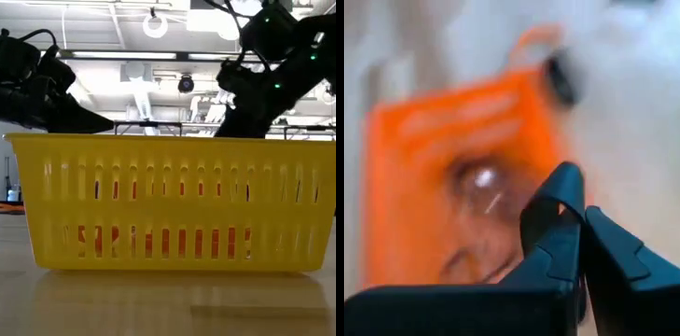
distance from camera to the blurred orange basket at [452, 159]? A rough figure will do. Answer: 0.25 meters
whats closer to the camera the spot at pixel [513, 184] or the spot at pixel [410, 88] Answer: the spot at pixel [513, 184]
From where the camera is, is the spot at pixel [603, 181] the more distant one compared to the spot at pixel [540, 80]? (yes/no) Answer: no
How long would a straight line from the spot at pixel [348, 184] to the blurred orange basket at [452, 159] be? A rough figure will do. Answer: 0.08 meters
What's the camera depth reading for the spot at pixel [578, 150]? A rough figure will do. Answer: 0.24 meters
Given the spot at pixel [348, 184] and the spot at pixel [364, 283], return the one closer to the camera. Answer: the spot at pixel [364, 283]
